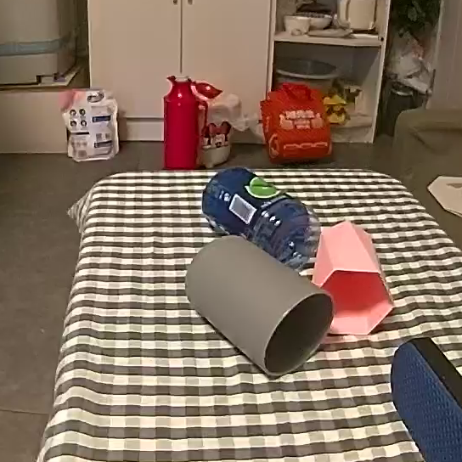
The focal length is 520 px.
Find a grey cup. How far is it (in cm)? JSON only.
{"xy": [272, 313], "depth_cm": 34.6}
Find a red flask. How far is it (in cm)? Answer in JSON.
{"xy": [183, 110], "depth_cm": 168.5}
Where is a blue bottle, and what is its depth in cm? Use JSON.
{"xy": [244, 205], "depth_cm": 48.0}
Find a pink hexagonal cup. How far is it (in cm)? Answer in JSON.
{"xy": [347, 271], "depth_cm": 38.4}
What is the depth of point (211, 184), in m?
0.52
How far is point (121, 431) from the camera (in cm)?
31.9
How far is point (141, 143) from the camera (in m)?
2.12
